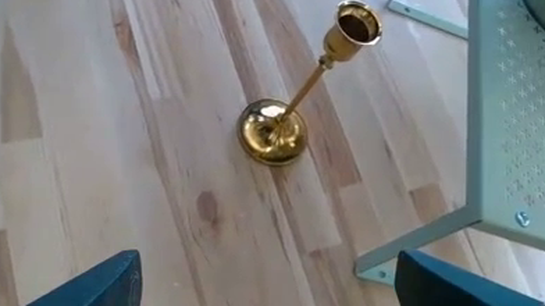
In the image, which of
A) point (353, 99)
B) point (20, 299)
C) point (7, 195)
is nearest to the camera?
point (20, 299)

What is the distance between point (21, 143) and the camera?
34.7cm

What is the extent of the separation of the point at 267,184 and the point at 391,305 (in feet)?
0.497

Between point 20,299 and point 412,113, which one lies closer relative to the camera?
point 20,299

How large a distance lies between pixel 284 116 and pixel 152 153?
0.118m

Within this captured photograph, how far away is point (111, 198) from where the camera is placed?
35.3cm

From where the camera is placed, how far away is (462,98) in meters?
0.525

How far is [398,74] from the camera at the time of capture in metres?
0.509

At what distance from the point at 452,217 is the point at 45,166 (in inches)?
11.85

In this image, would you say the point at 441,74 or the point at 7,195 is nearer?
the point at 7,195

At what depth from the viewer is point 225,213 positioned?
1.246 ft

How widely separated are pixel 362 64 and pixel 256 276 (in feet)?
0.848

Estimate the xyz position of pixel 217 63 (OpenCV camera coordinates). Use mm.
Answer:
(-54, -86, 439)

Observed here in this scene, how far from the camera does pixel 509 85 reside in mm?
323

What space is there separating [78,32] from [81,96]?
0.066m

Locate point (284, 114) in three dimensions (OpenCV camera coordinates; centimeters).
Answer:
(0.9, -3.2, 39.7)

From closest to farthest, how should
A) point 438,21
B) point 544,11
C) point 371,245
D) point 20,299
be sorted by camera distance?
point 20,299 → point 544,11 → point 371,245 → point 438,21

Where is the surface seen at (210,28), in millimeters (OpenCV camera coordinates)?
(-62, -122, 453)

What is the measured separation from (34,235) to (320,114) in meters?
0.280

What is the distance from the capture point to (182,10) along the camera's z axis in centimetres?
45.1

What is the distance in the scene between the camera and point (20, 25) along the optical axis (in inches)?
15.26

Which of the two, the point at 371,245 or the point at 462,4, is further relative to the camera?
the point at 462,4

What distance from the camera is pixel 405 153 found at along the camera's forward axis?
46.8cm
